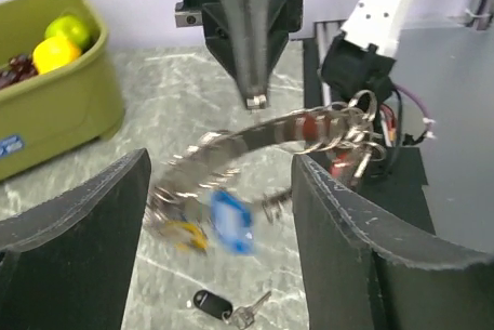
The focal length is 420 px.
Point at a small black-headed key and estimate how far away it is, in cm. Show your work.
Position in the image: (213, 304)
Endpoints: (195, 295), (232, 314)
Span in pixels = √((232 − 195)² + (314 − 295)²) = 42 px
Actual span ≈ 4.7 cm
Distance from the camera = focal length × actual span ÷ span in pixels = 420 × 4.7 ÷ 42 = 47.0 cm
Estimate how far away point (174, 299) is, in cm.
48.4
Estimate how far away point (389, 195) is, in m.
0.545
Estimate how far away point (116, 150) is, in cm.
66.7
